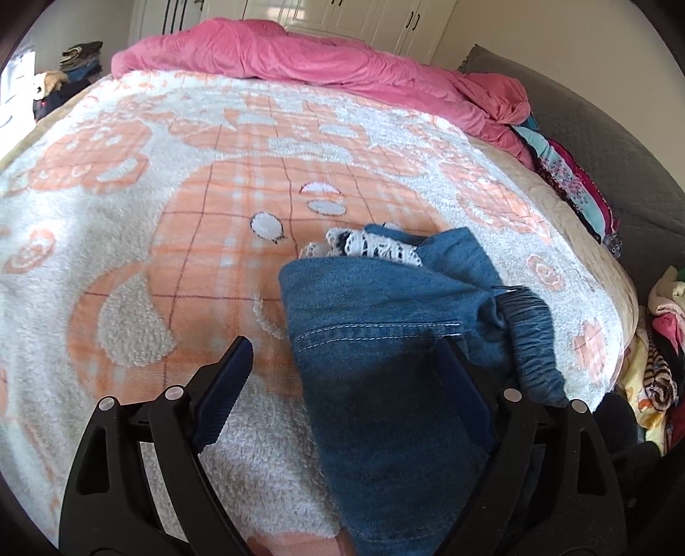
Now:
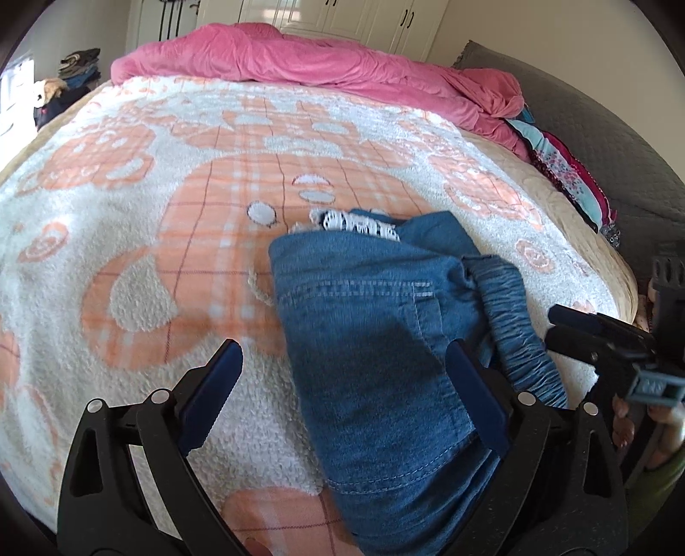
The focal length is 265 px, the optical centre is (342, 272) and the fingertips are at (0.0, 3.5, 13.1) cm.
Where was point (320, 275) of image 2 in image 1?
[345, 316]
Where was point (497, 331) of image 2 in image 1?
[524, 378]
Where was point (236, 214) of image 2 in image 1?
[238, 227]
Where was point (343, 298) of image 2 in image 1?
[372, 345]
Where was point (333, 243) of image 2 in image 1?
[357, 273]
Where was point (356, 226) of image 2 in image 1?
[378, 249]
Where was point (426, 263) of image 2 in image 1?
[458, 300]
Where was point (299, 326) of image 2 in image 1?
[321, 376]
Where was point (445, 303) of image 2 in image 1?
[473, 344]
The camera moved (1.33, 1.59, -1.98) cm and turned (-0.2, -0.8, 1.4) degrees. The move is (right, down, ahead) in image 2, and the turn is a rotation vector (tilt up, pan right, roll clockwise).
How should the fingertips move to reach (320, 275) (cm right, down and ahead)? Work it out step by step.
Match in image 1: (345, 316)
Lens distortion: small
Without the rotation = (345, 316) rotated by (0.2, 0.8, -1.4) degrees = (350, 315)
Disparity in y = 315 − 275 = 40 px
Pixels from centre = 315 − 272 = 43 px
Depth = (focal length × move down − pixels from centre × move ahead) / disparity = (265 × 1.59 − 43 × (-1.98)) / 40 = (421.35 − (-85.14)) / 40 = 506.49 / 40 = 12.7 cm
Right of the camera = (x − centre x) × depth / focal length = (320 − 342) × 12.7 / 265 = -1.1 cm
Down from the camera = (y − centre y) × depth / focal length = (275 − 272) × 12.7 / 265 = 0.1 cm
From the fingertips = (right, down, depth) − fingertips = (-1.1, 0.1, 12.7) − (0.0, 3.5, 13.1) = (-1.1, -3.4, -0.4) cm
Would closing now pinch that exact spot? no
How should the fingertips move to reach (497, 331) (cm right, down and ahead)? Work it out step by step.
Match in image 1: (524, 378)
Lens distortion: too large to triangulate
Depth by eye ≈ 12.5 cm
Right of the camera ≈ 8.5 cm
Down from the camera ≈ 3.2 cm
From the fingertips = (right, down, depth) − fingertips = (8.5, 3.2, 12.5) − (0.0, 3.5, 13.1) = (8.5, -0.3, -0.6) cm
Would closing now pinch that exact spot? no
